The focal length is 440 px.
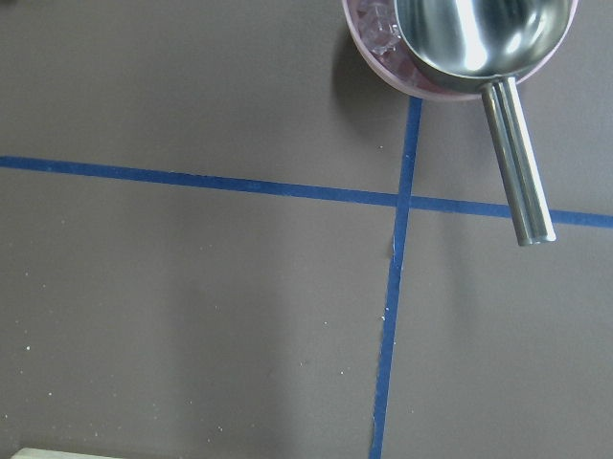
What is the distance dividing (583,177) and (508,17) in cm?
15.4

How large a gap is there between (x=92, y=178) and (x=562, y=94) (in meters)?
0.379

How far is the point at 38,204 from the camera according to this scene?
362mm

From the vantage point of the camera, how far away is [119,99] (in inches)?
14.02

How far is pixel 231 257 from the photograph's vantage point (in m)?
0.358

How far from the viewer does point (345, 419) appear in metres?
0.360

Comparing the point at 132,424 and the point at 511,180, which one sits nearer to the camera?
the point at 511,180

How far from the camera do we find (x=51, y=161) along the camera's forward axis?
36.0 cm

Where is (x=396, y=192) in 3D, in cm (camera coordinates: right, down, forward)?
(7.0, -2.8, 35.1)

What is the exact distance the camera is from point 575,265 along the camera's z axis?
34.9 centimetres

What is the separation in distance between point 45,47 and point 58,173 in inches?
4.03

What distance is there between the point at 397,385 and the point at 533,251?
15.2 centimetres

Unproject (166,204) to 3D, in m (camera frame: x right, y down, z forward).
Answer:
(-0.114, -0.019, 0.358)

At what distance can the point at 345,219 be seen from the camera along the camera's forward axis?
354 mm

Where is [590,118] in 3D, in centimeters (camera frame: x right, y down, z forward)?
(22.0, -8.6, 34.3)

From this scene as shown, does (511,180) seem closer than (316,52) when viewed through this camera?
Yes

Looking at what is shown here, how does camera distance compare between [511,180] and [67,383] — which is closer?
[511,180]

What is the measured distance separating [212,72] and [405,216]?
0.631 feet

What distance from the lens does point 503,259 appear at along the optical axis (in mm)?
351

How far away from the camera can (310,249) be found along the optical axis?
0.356 meters

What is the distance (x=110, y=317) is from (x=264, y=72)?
0.774ft
